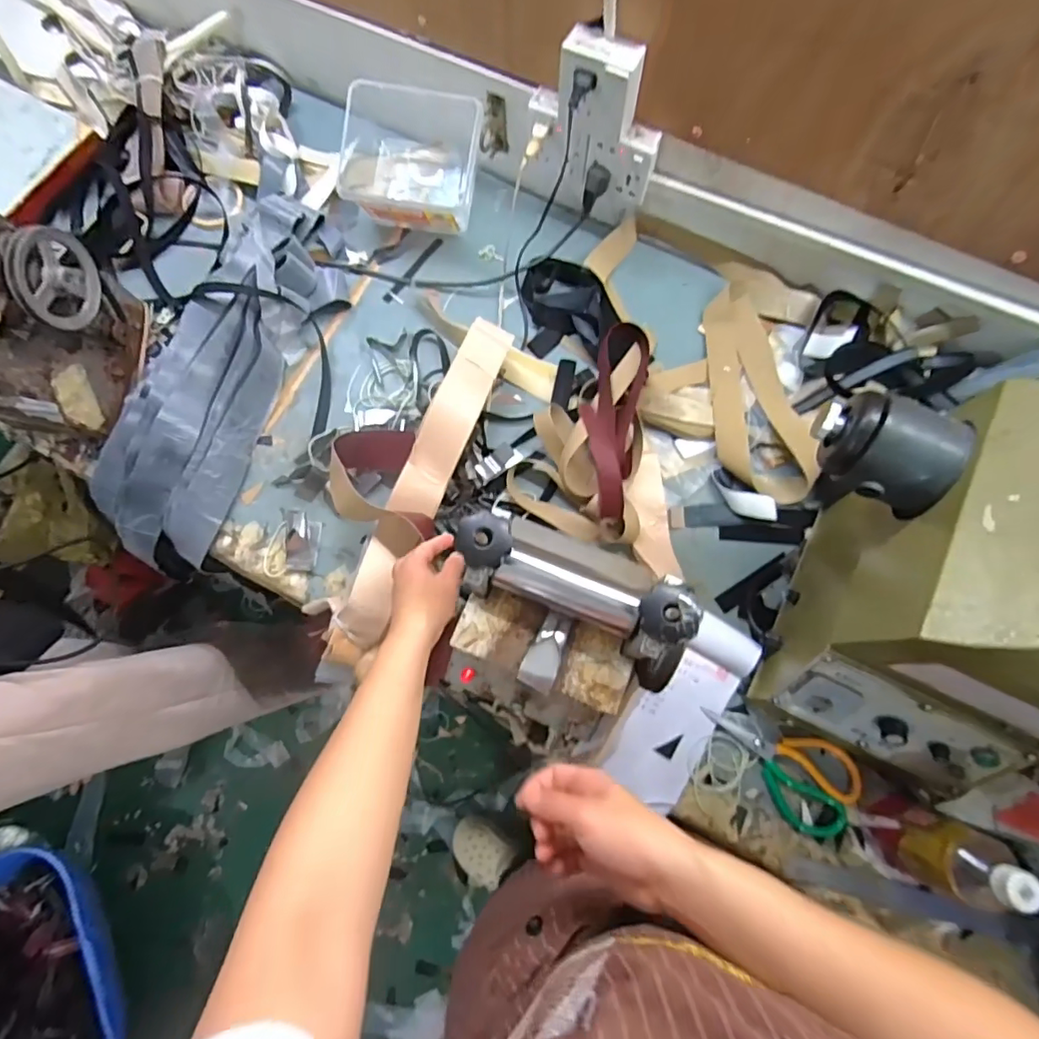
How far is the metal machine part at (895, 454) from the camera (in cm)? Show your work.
Endpoints: (818, 454), (973, 454)
Actual size ≈ 14.2 cm
Size in the image = 973 − 818 = 155 px
Focal length ≈ 560 px
Depth = focal length × actual size / size in the image = 560 × 14.2 / 155 = 51.3 cm
